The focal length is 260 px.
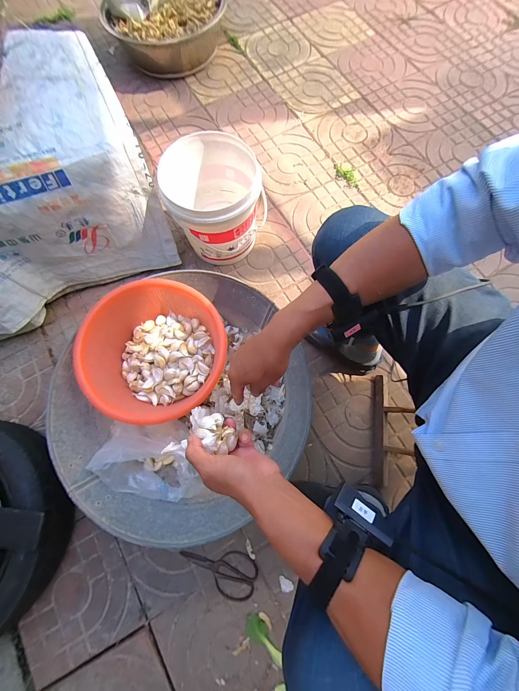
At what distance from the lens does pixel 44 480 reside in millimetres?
647

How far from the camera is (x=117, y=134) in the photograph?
60.6 centimetres

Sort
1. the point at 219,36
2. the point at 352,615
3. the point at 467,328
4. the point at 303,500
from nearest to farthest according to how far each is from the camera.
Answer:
the point at 352,615 < the point at 303,500 < the point at 467,328 < the point at 219,36

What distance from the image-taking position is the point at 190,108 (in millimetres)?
1075

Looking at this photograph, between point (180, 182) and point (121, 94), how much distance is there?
65.3 cm

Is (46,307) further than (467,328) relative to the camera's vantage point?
Yes

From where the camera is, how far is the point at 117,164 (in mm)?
627

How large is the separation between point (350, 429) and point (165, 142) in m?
1.24

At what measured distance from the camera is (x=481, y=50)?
1145 millimetres

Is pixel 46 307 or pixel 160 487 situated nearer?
pixel 160 487

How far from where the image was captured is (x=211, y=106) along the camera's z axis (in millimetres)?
1081

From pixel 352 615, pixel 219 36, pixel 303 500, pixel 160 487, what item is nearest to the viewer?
pixel 352 615

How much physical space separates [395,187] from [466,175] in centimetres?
87.3

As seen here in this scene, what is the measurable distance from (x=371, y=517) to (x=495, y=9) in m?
2.18

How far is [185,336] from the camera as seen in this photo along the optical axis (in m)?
0.68

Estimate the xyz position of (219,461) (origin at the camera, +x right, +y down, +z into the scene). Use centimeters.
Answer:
(-4.9, 14.2, 32.0)

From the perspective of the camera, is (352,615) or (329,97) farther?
(329,97)

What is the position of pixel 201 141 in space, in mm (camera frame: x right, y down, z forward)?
(-160, -558, 717)

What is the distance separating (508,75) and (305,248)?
1.21 meters

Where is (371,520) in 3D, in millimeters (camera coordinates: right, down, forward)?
(121, 189, 283)

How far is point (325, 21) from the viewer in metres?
1.20

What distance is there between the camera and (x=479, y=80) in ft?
3.61

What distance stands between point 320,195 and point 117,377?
0.91m
